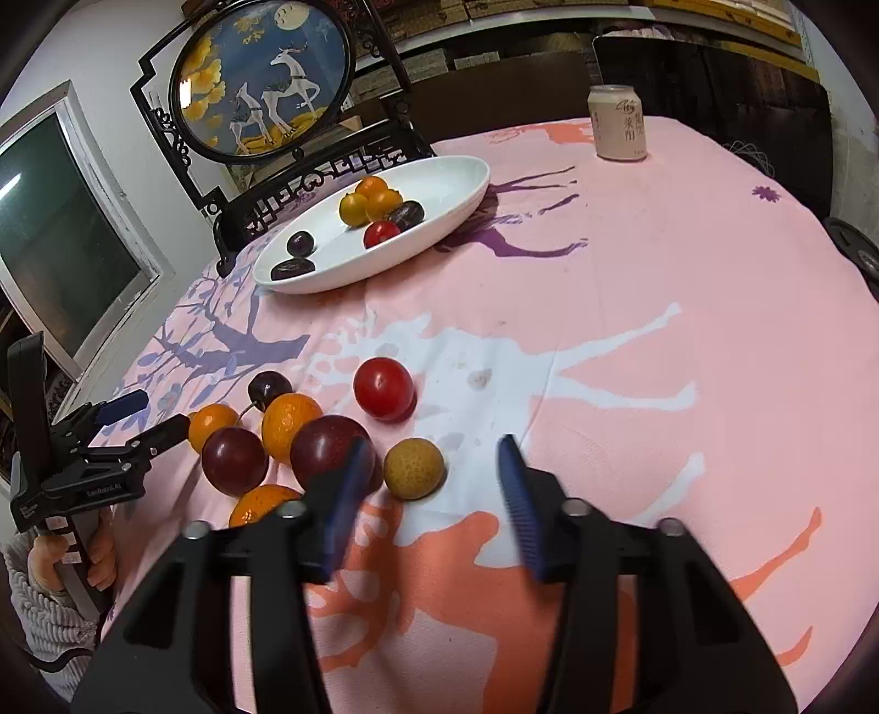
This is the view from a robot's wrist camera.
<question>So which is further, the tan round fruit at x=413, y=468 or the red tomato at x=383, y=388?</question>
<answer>The red tomato.</answer>
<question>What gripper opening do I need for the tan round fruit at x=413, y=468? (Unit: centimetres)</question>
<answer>Roughly 2.6 cm.</answer>
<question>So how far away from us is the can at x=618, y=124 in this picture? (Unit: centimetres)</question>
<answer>Roughly 26.0 cm.</answer>
